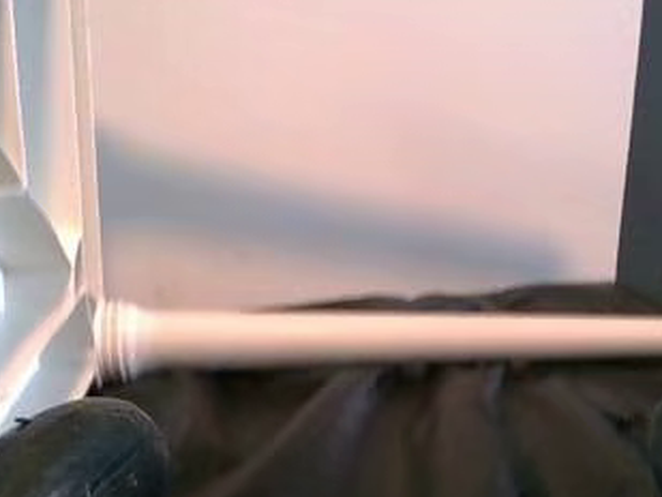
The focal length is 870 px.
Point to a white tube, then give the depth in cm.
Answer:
(388, 339), 49.9 cm

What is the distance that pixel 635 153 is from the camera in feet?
2.69

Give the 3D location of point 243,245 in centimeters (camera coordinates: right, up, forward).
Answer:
(-7.7, 0.3, 77.3)

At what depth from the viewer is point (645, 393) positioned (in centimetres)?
47.5

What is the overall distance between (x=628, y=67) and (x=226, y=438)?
0.56 meters

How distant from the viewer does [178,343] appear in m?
0.48

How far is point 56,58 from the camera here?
458 millimetres

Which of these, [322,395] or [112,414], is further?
[322,395]

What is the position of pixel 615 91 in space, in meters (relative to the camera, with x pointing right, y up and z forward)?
(0.260, 0.142, 0.806)

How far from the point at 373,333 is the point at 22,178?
222mm

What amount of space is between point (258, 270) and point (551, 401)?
37.1cm

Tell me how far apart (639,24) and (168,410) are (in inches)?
22.85

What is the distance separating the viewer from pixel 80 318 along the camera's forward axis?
46.7cm

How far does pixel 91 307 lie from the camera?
0.48 metres

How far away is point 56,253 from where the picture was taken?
43.3cm

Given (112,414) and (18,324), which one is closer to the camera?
(112,414)

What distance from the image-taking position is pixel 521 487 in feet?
1.24
